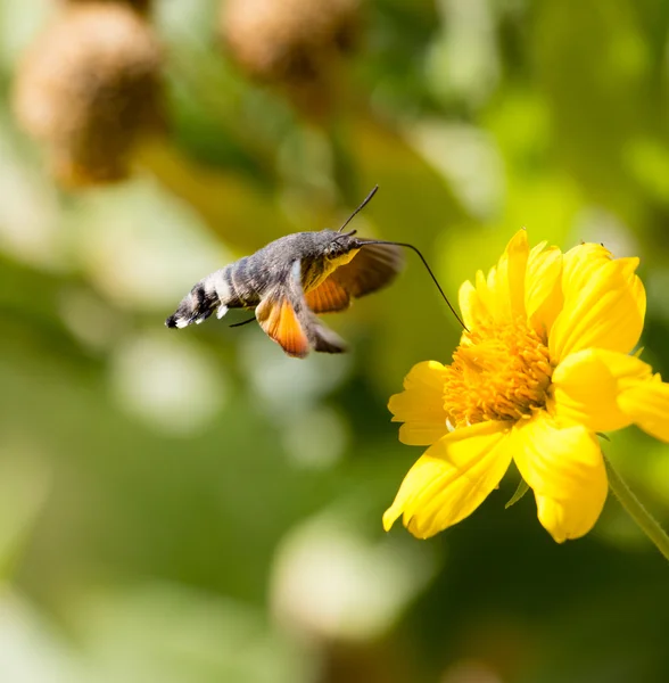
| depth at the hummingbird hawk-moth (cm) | 25.1 |
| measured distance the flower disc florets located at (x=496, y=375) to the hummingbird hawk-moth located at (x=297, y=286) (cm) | 3.7 |
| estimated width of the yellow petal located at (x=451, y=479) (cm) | 1.1 |
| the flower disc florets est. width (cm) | 1.9 |
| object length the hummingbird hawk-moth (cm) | 4.2 |
